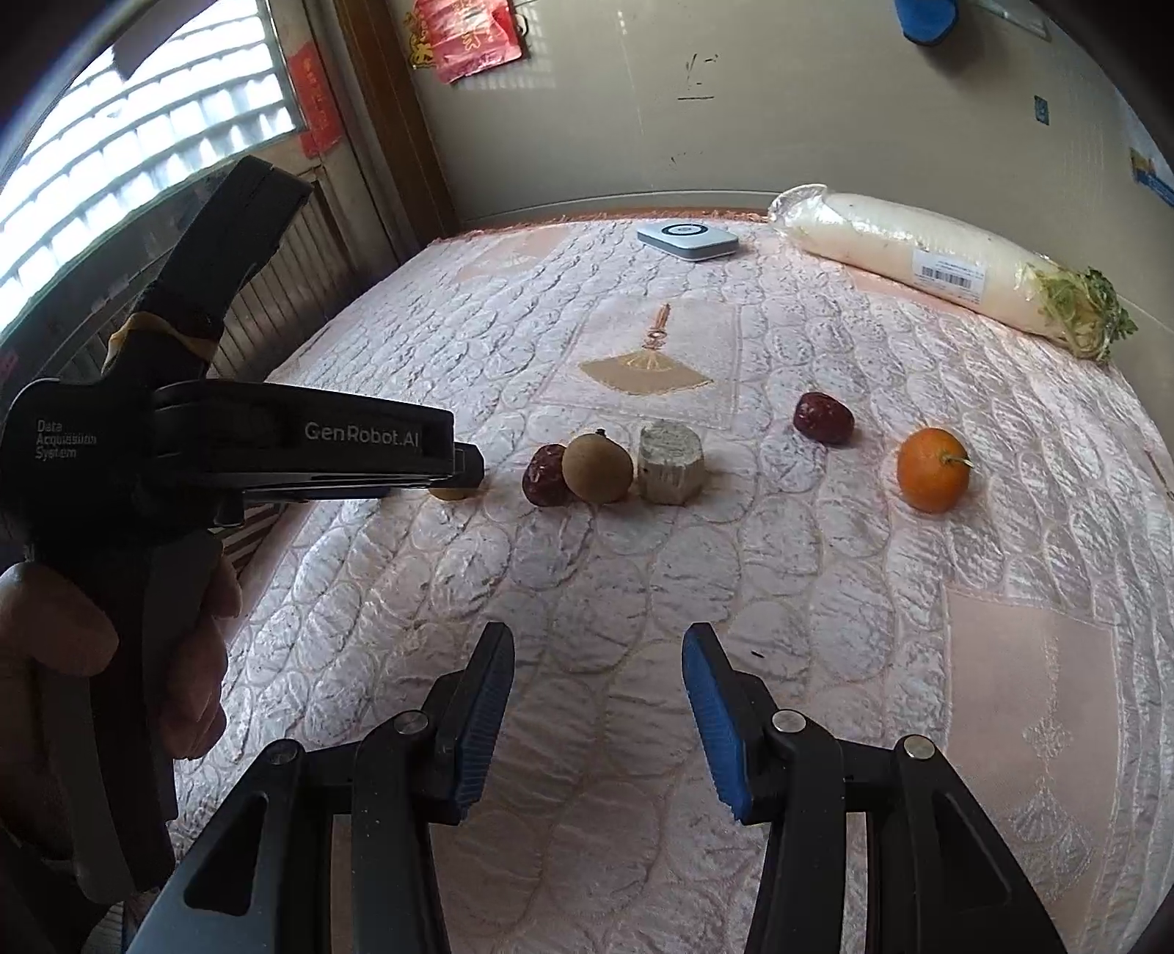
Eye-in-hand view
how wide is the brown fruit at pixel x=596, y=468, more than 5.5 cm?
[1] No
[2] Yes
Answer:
1
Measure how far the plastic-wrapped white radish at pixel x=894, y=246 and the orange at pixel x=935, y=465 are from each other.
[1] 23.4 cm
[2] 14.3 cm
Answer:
1
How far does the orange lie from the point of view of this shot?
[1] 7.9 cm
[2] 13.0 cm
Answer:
2
